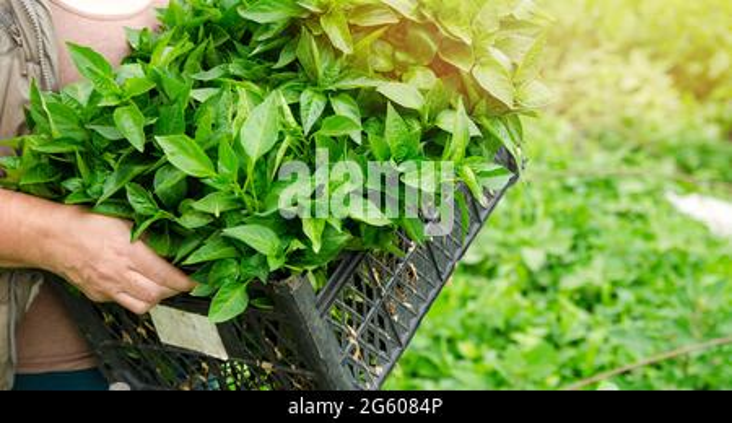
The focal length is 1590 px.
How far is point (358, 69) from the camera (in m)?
1.622
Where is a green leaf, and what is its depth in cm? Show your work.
Position in the image: (261, 129)
Edge pixels: (251, 163), (274, 95)
Apparent size = sqrt((274 - 251)**2 + (163 - 95)**2) = 72 px
Actual size ~ 7.0 cm
Depth = focal length * actual size / apparent size = 1590 * 7.0 / 72 = 154.6 cm
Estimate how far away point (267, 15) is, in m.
1.615
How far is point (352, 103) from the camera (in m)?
1.598
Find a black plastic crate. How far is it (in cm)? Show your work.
Position in the image: (293, 324)
Edge pixels: (104, 373), (514, 181)
Apparent size = sqrt((514 - 104)**2 + (373 - 181)**2) = 453 px
Actual size ~ 47.7 cm
Depth = focal length * actual size / apparent size = 1590 * 47.7 / 453 = 167.4 cm
